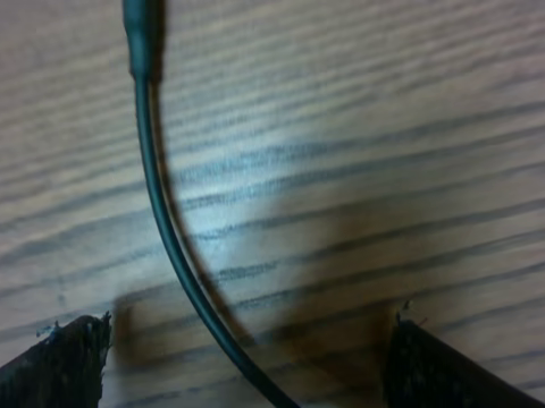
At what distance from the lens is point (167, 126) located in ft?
0.35

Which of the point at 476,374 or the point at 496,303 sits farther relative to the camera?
the point at 496,303

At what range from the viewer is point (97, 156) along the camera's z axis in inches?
4.18

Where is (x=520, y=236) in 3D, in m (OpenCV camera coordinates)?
(0.065, 0.009, 0.100)

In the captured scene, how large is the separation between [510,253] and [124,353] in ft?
0.36

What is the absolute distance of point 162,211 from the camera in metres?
0.10

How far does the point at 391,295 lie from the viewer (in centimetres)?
10.1

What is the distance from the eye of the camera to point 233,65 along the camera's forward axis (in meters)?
0.10

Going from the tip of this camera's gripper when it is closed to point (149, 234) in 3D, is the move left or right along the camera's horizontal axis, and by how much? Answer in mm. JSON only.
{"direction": "left", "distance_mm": 30}

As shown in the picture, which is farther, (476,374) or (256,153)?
(256,153)

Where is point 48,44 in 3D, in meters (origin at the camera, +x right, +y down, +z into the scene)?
(-0.069, -0.049, 0.108)

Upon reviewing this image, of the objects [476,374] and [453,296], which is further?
[453,296]

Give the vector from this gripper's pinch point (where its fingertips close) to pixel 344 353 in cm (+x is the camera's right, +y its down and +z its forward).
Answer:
(2.5, 0.6, 0.6)

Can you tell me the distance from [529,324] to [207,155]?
0.10 metres

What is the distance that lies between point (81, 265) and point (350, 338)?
0.261ft

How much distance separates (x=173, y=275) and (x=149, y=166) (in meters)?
0.03

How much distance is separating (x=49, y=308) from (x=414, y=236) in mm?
107

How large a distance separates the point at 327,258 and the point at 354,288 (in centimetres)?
1.1

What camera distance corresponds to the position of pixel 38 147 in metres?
0.11

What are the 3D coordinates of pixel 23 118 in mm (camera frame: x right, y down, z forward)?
(-76, -26, 108)

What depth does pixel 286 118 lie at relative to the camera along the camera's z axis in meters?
0.10

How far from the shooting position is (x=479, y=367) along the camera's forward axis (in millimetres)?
70

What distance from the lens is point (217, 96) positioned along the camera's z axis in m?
0.10

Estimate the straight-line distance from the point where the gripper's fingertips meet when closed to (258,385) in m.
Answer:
0.01
